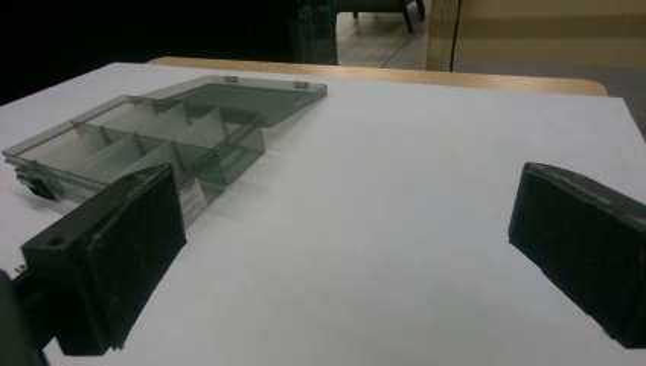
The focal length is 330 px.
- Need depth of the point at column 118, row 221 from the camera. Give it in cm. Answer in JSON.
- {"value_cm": 6.4}
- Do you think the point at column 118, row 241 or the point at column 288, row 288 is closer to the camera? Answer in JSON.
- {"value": "point at column 118, row 241"}
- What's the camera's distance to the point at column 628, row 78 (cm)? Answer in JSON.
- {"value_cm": 110.7}
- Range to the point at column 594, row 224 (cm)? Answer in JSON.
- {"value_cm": 6.6}
